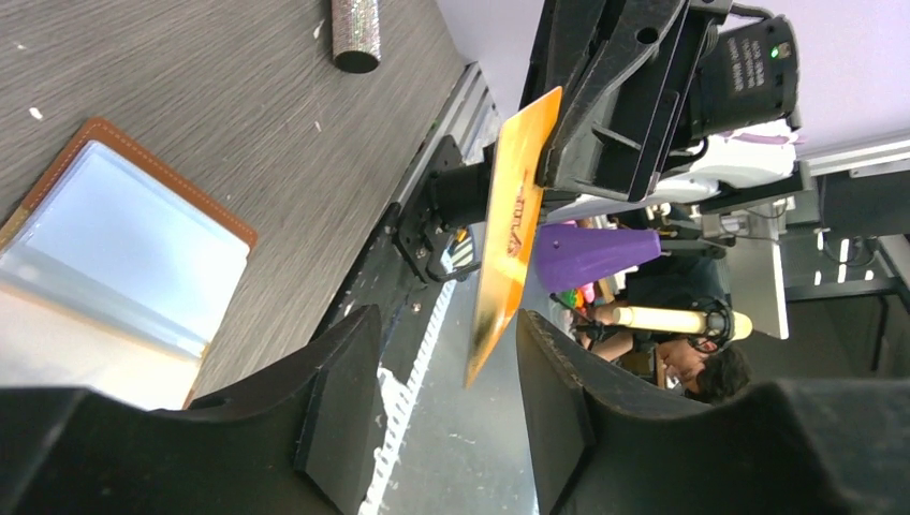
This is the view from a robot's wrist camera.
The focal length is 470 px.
Query: Does the hand's line of travel pass the gold VIP card at (x=516, y=195) at a distance of 2 centimetres or less? Return a boolean.
Result: false
Query: Estimate the camera's range to the gold VIP card at (x=516, y=195). Answer in cm.
Result: It's about 14.0 centimetres away.
